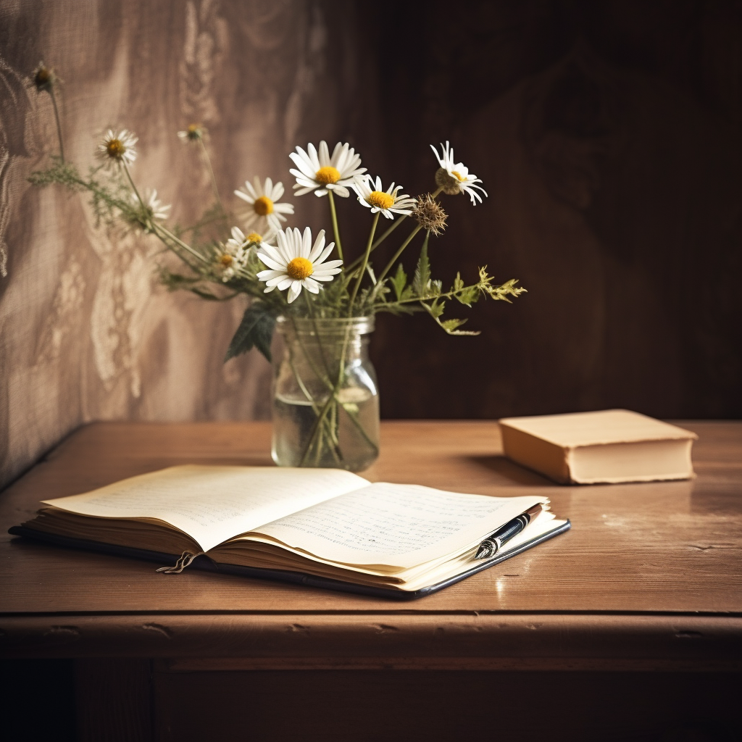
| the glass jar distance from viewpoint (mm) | 865 |
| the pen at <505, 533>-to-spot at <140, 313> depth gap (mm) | 425 |
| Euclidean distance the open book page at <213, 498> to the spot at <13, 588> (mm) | 137 |
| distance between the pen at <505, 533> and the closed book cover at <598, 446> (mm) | 192 |
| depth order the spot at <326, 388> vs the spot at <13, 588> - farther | spot at <326, 388> |
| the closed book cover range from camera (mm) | 878 |
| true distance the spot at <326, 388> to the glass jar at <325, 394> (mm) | 4 |
